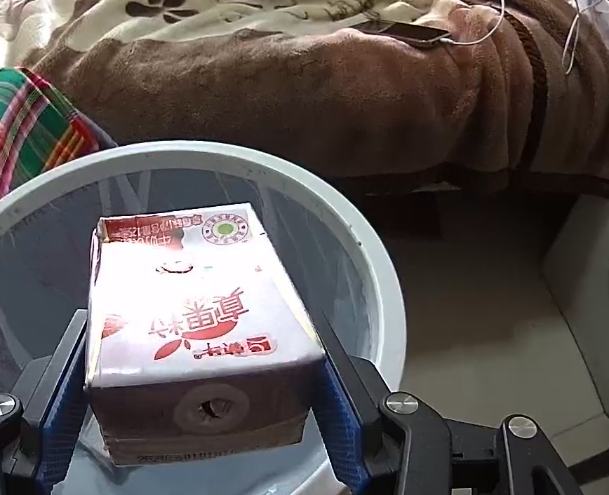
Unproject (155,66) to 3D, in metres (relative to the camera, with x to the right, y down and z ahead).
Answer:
(-0.184, -0.235, 0.498)

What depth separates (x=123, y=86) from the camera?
0.470 meters

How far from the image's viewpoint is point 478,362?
2.370 ft

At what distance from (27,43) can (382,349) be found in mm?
682

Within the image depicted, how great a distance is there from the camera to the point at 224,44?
529mm

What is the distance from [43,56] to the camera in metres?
0.492

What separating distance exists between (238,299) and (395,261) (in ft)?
2.591

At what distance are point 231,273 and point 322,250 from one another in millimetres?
132

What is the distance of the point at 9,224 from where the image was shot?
0.692 feet

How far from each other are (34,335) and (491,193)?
63.3 centimetres

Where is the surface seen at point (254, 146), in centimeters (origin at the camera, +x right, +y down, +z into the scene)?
(-5.8, -11.9, 50.3)

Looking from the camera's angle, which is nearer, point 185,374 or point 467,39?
point 185,374

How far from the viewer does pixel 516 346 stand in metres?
0.747

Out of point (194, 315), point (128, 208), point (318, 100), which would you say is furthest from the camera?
point (318, 100)

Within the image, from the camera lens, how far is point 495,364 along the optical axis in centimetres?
72.1

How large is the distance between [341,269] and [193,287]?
5.21 inches

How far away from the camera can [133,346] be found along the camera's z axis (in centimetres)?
8.3

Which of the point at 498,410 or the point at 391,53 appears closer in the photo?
the point at 391,53

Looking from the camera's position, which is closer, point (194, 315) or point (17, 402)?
point (17, 402)

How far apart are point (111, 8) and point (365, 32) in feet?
1.376

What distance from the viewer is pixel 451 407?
2.187ft

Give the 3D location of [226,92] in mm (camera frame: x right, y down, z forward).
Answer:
(-87, -183, 480)

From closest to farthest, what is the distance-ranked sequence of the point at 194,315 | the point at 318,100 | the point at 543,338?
the point at 194,315 < the point at 318,100 < the point at 543,338
